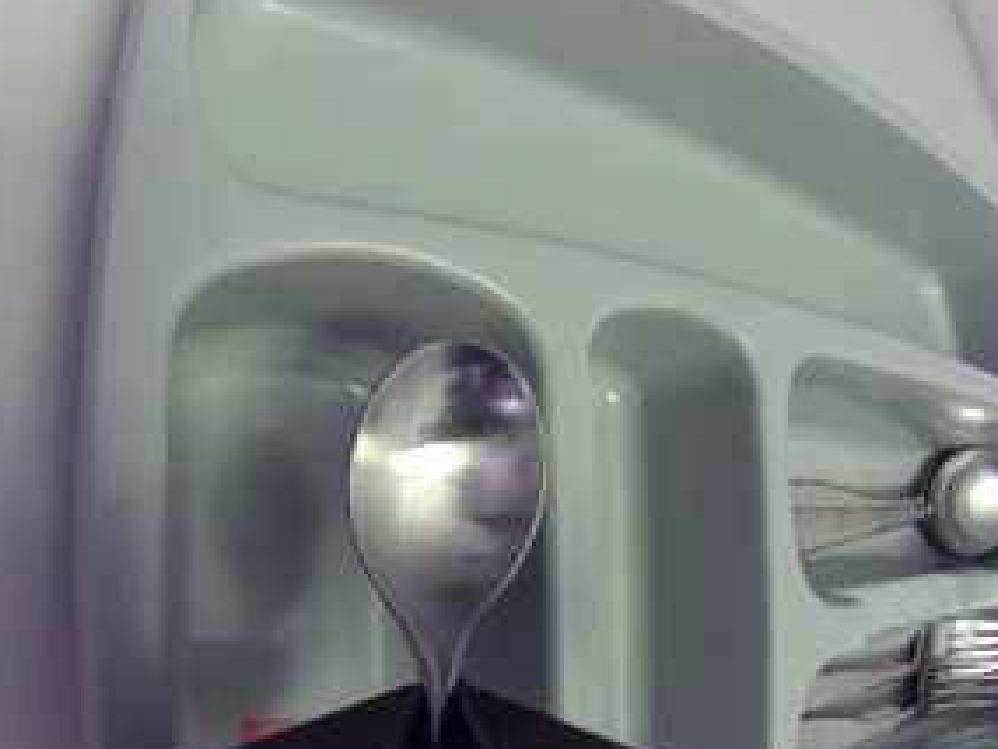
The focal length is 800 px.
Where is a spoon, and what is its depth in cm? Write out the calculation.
Pixel: (453, 456)
Edges: (446, 344), (446, 694)
Size in the image = 694 - 344 = 350 px
Actual size: about 4.7 cm
Depth = focal length * actual size / size in the image = 800 * 4.7 / 350 = 10.7 cm
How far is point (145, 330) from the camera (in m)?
0.10
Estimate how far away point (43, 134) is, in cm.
12.1
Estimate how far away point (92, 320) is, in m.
0.10
